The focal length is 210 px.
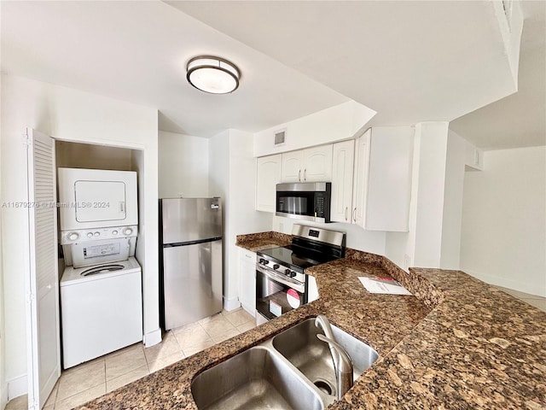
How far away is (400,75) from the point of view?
964 mm

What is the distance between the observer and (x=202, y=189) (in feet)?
11.3

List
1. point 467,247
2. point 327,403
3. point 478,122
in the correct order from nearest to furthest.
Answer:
point 327,403 → point 478,122 → point 467,247

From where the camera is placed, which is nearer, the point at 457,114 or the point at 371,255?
the point at 457,114

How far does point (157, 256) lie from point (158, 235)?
0.77 ft

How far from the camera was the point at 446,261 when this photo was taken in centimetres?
223

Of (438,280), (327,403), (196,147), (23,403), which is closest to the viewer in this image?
(327,403)

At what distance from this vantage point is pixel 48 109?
5.74 feet

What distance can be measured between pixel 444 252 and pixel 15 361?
13.1 feet

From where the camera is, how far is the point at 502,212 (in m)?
3.62

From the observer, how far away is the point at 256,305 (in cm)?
264

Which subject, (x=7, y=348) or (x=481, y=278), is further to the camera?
(x=481, y=278)

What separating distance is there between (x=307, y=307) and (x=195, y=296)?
1.88 metres

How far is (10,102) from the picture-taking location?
5.32ft

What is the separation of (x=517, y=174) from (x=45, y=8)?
565 centimetres

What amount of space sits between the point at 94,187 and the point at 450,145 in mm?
3533

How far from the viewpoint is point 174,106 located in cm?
215

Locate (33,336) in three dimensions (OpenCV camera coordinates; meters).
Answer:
(-1.67, 0.92, 1.47)

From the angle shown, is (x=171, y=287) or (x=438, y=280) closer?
(x=438, y=280)

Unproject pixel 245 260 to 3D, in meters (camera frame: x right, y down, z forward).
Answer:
(-0.38, 0.75, 2.87)

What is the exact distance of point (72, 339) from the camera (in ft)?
6.35

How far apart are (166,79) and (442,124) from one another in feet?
6.95

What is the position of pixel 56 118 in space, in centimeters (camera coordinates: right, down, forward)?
(-183, -73, 179)
